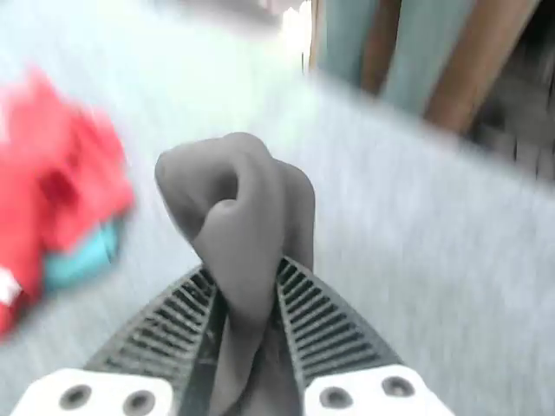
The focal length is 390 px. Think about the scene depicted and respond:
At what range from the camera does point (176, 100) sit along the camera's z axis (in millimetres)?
404

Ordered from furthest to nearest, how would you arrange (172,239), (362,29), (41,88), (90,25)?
(362,29) → (90,25) → (41,88) → (172,239)

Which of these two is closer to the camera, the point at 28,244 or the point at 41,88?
the point at 28,244

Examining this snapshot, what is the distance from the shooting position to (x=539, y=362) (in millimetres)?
276

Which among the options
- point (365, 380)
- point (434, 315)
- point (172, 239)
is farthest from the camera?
point (172, 239)

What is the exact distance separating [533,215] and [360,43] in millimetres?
831

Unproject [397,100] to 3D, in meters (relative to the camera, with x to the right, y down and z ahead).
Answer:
(0.333, -0.273, 1.049)

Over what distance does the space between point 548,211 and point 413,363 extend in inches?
6.95

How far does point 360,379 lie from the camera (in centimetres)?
7.7

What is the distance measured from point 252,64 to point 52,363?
33.0 cm

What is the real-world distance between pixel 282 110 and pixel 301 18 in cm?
143.8

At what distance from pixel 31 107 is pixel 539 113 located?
150.8 centimetres

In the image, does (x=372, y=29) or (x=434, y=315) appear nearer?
(x=434, y=315)

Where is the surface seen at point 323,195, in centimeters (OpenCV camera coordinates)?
(4.5, -0.6, 34.6)

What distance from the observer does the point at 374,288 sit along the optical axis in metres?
0.305

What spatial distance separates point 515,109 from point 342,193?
51.54 inches

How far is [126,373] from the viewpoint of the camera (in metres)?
0.081

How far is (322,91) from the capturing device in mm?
401

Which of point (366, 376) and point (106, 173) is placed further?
point (106, 173)

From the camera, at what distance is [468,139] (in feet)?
4.326

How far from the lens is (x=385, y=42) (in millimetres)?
1114

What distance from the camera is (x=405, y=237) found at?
324mm

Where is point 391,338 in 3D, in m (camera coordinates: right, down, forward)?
(0.087, 0.099, 0.288)
